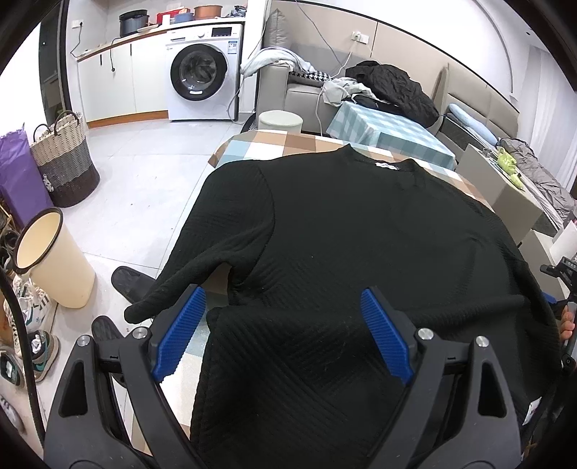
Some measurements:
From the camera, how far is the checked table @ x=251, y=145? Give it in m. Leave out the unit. 0.489
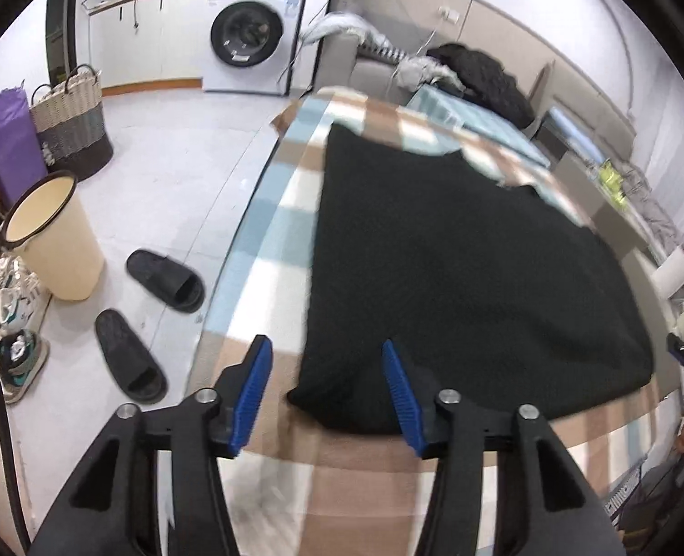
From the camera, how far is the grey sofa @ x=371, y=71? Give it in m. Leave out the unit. 1.368
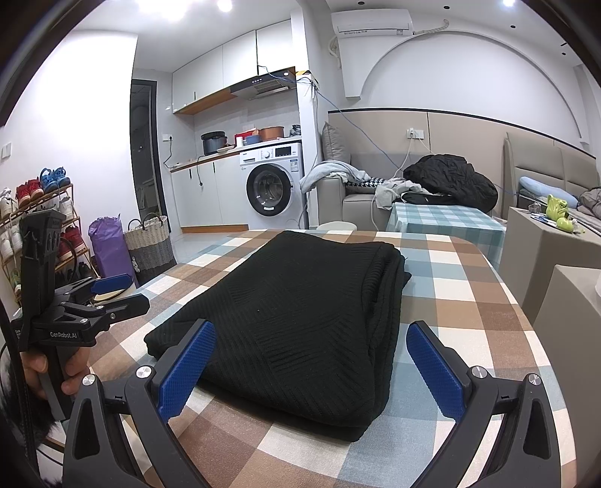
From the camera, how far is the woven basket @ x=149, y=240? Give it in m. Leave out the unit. 1.351
